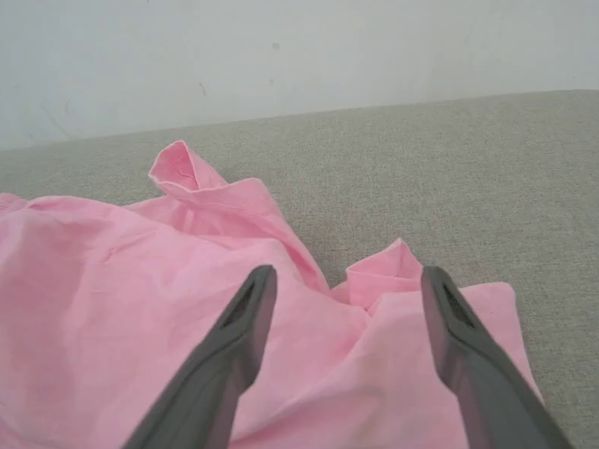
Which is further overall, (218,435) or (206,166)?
(206,166)

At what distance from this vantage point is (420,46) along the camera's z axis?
1.651 ft

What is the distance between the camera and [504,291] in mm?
171

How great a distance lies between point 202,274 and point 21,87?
24.27 inches

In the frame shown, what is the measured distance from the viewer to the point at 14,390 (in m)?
0.167

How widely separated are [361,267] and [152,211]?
152 millimetres

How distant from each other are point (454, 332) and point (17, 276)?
200mm

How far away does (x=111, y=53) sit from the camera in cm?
56.6

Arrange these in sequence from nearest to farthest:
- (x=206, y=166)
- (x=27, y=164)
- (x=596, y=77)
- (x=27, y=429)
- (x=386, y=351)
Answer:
(x=386, y=351) → (x=27, y=429) → (x=206, y=166) → (x=27, y=164) → (x=596, y=77)

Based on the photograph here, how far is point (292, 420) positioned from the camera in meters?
0.144

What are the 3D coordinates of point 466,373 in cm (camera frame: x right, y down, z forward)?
(3.3, 3.0, 7.1)

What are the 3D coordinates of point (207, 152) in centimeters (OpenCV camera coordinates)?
(-8.8, -7.0, 38.2)

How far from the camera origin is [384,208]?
10.37 inches

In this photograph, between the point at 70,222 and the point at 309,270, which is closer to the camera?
the point at 309,270

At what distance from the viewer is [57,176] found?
392 mm

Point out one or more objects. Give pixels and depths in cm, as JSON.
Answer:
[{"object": "cloth", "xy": [132, 298], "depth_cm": 19.7}]

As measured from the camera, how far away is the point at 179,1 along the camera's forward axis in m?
0.508

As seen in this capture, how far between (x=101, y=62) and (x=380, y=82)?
0.401 meters
